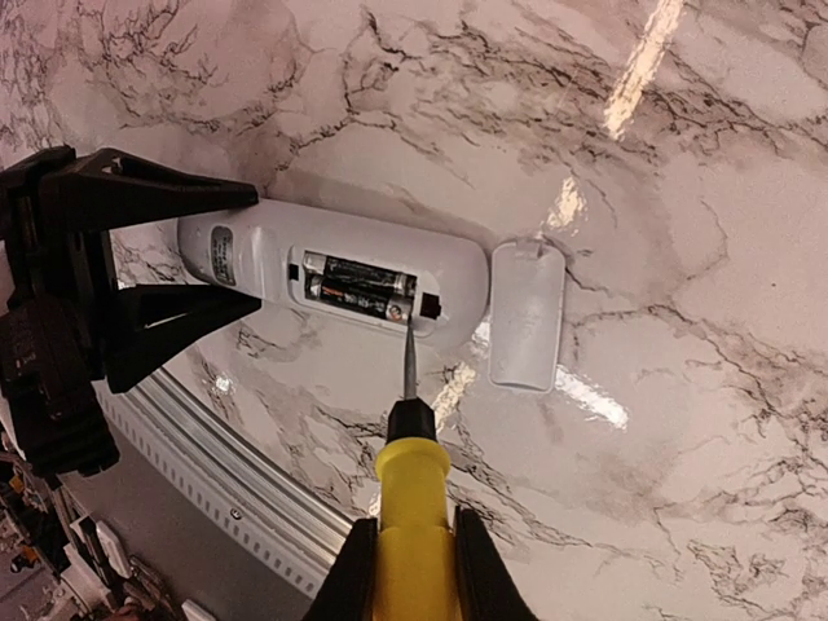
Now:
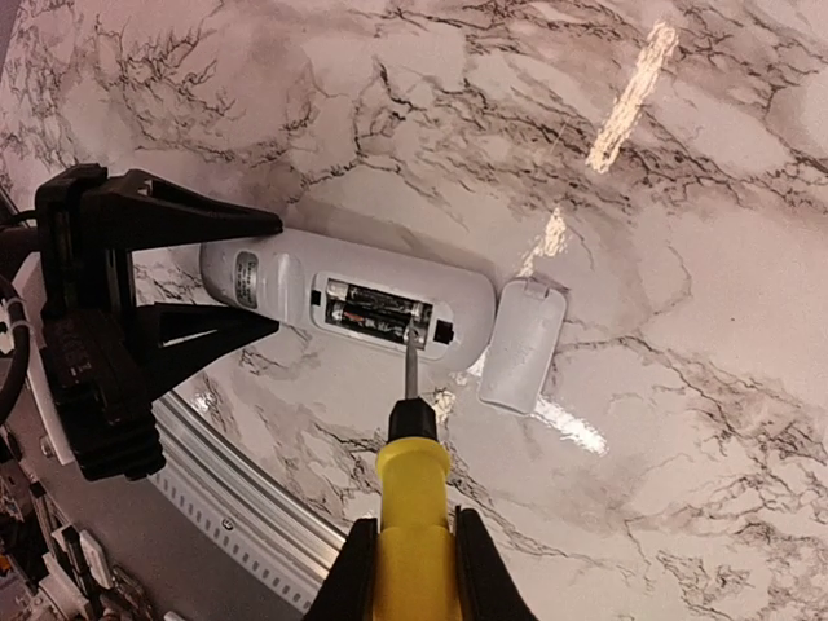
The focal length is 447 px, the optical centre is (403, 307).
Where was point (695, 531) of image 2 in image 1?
[729, 518]
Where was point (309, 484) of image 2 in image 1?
[316, 472]
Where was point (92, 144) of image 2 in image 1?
[79, 127]
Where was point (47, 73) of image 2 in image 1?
[34, 60]
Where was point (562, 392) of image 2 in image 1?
[585, 369]
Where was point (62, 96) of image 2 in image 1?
[49, 81]
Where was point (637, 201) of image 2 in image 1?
[663, 150]
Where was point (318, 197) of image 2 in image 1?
[308, 161]
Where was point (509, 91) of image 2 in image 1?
[512, 31]
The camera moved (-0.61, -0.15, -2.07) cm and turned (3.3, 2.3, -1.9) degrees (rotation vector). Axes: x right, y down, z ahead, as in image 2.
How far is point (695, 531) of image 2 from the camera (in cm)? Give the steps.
In image 1: (729, 518)
Lens distortion: too large to triangulate
Depth by eye ~ 17.4 cm
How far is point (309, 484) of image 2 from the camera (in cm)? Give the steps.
In image 1: (316, 472)
Lens distortion: too large to triangulate
Depth by eye ~ 26.1 cm
